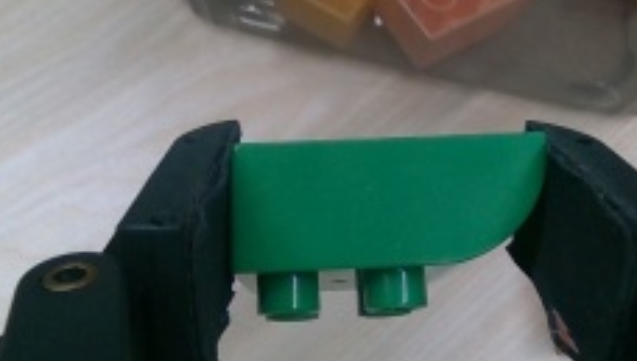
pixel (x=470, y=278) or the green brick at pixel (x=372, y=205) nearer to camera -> The green brick at pixel (x=372, y=205)
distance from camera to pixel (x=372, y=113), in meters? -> ~0.228 m
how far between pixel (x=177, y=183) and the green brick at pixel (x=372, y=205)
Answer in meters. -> ~0.028 m
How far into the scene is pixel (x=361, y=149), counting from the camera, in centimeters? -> ~9.0 cm
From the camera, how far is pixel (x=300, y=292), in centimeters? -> ~9.2 cm
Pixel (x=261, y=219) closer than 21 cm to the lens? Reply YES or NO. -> YES
